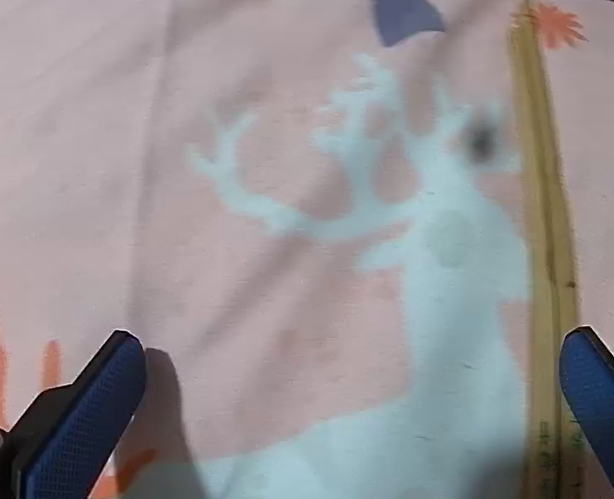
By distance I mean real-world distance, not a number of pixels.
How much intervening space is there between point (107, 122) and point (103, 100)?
10mm

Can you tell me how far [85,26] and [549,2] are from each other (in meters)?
0.186

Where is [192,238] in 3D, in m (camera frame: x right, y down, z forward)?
(-0.030, -0.002, 0.132)

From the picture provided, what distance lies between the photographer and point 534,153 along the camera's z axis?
0.140 meters

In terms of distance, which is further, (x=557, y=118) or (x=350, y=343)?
(x=557, y=118)

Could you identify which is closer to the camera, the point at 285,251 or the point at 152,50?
the point at 285,251

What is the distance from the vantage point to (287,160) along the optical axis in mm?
141

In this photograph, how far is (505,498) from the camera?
0.337 feet

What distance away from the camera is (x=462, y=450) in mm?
108

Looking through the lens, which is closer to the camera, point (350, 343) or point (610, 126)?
point (350, 343)

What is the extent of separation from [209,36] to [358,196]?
8.0 cm

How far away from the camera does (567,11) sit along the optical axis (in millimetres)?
169

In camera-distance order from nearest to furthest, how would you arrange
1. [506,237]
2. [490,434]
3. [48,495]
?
[48,495]
[490,434]
[506,237]

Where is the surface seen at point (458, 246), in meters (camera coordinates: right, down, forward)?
(0.039, 0.000, 0.129)

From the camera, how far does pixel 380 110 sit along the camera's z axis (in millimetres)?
147

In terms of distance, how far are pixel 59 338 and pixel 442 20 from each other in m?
0.161

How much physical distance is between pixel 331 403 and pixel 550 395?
0.053m

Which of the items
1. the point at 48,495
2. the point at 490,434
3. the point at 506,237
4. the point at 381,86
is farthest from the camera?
the point at 381,86

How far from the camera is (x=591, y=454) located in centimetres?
10.5

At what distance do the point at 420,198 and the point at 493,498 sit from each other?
8.0cm

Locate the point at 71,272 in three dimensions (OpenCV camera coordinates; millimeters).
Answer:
(-64, 8, 129)

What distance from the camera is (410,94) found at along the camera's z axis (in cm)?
15.0

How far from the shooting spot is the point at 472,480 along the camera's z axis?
0.345 ft
